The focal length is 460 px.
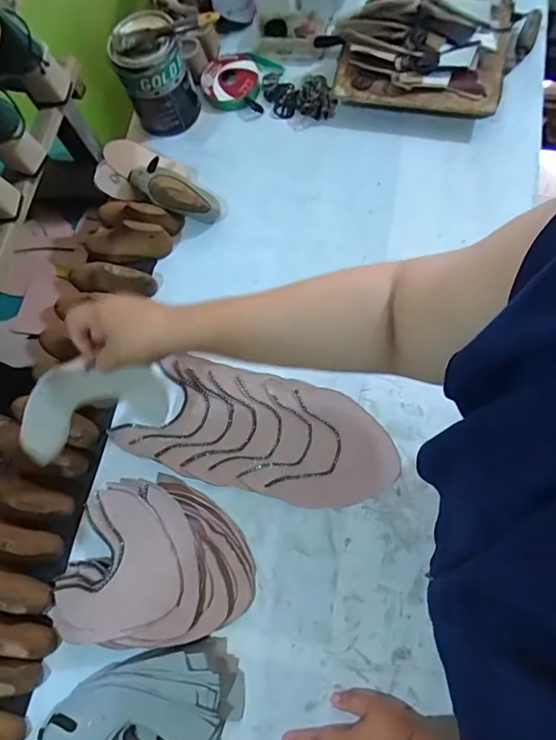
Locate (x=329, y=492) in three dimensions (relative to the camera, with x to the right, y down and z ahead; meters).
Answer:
(0.071, 0.170, 0.623)

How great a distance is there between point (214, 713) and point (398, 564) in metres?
0.283

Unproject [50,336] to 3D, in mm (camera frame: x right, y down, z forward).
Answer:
(-338, -46, 724)

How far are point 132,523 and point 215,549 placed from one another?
0.112m

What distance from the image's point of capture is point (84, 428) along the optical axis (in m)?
0.659

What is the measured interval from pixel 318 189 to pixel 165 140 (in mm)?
273

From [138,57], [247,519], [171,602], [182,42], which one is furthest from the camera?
[182,42]

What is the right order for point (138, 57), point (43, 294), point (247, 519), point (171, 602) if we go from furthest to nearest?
point (43, 294)
point (138, 57)
point (247, 519)
point (171, 602)

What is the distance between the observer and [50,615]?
601 mm

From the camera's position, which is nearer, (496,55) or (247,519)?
(247,519)

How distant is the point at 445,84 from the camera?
73.9 cm

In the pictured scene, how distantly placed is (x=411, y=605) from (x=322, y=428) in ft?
0.844

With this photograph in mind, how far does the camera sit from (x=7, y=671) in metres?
0.575

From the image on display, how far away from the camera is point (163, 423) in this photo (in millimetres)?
682

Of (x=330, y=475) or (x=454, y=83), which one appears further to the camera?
(x=454, y=83)

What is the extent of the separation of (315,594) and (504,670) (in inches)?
13.17

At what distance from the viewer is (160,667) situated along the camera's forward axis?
0.540 meters

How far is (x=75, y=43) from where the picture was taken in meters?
1.452

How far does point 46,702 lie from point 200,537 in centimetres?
29.1

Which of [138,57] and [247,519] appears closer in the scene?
[247,519]

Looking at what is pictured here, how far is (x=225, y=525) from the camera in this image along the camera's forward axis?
0.622 meters

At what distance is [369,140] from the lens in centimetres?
78.5

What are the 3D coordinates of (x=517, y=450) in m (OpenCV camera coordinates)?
(0.148, 0.050, 0.274)
